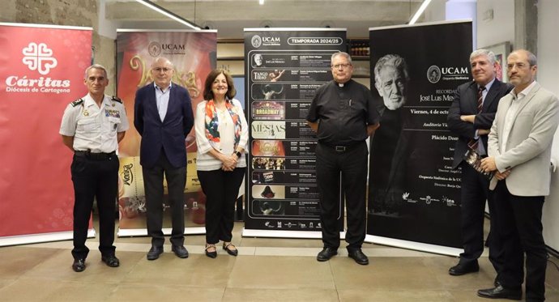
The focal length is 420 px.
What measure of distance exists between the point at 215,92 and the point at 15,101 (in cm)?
203

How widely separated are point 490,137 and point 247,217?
2.59 meters

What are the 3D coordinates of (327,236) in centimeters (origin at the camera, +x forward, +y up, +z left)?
(385, -78, -44)

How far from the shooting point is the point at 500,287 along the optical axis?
2986mm

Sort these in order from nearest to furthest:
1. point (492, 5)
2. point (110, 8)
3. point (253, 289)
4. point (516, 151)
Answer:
point (516, 151) < point (253, 289) < point (492, 5) < point (110, 8)

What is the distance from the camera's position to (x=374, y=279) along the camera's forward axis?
10.9 feet

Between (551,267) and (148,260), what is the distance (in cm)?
350

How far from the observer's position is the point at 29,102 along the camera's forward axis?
4.14 metres

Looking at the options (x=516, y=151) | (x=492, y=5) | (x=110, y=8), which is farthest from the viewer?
(x=110, y=8)

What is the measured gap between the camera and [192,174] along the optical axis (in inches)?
185

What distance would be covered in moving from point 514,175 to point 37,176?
421cm

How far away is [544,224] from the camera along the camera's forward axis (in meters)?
4.10

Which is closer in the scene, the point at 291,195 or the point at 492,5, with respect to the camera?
the point at 291,195

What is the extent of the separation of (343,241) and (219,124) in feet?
5.95

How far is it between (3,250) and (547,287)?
4720mm

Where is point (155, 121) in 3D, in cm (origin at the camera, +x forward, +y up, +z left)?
(371, 26, 110)

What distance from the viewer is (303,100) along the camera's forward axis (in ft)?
14.5

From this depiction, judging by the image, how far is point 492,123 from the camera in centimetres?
302

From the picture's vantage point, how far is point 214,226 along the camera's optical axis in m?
3.85

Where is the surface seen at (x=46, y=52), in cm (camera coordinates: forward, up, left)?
(416, 98, 230)

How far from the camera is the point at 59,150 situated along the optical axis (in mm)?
4273

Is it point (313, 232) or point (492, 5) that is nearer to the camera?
point (313, 232)

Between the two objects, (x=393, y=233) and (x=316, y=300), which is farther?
(x=393, y=233)
